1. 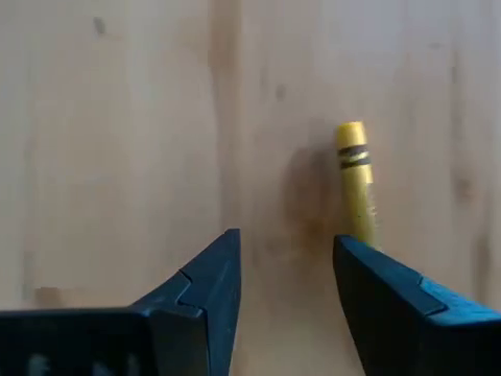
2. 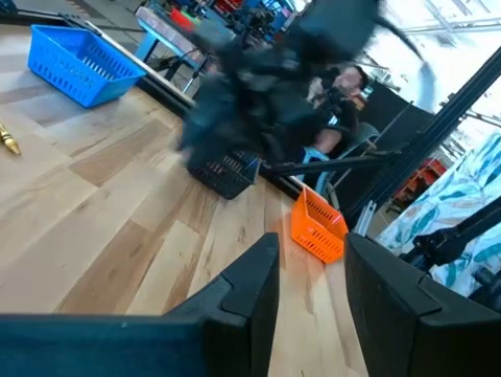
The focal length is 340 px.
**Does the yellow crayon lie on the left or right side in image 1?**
right

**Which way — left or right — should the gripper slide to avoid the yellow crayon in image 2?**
right

